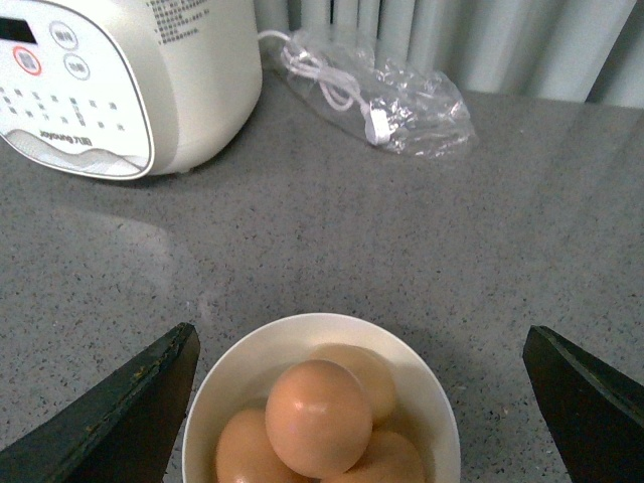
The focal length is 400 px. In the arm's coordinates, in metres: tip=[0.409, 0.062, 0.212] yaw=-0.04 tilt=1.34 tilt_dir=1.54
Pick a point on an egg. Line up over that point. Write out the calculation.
Egg: pixel (318, 410)
Where the gripper would land: (346, 439)
Gap right in the image ~ -0.010 m
Gap up in the image ~ 0.007 m
Image right, in the arm's axes = (cos(yaw), sin(yaw)) = (cos(-0.04), sin(-0.04)) = (0.999, -0.040)
Image up, in the arm's axes = (-sin(yaw), cos(yaw)) = (0.040, 0.999)
Move = gap right * image right + gap up * image up = -0.010 * (0.999, -0.040) + 0.007 * (0.040, 0.999) = (-0.010, 0.007) m
New position = tip + move = (0.409, 0.062) + (-0.010, 0.007) = (0.399, 0.069) m
Distance to move = sqrt((-0.010)**2 + 0.007**2) = 0.012 m
Already lined up (within 0.02 m)? 0.012 < 0.02, so yes
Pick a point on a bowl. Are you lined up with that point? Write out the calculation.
Bowl: pixel (243, 376)
Where the gripper would land: (346, 439)
Gap right in the image ~ -0.049 m
Gap up in the image ~ 0.043 m
Image right, in the arm's axes = (cos(yaw), sin(yaw)) = (cos(-0.04), sin(-0.04)) = (0.999, -0.040)
Image up, in the arm's axes = (-sin(yaw), cos(yaw)) = (0.040, 0.999)
Move = gap right * image right + gap up * image up = -0.049 * (0.999, -0.040) + 0.043 * (0.040, 0.999) = (-0.047, 0.045) m
New position = tip + move = (0.409, 0.062) + (-0.047, 0.045) = (0.362, 0.107) m
Distance to move = sqrt((-0.047)**2 + 0.045**2) = 0.065 m
Lined up (within 0.02 m)? 0.065 >= 0.02, so no
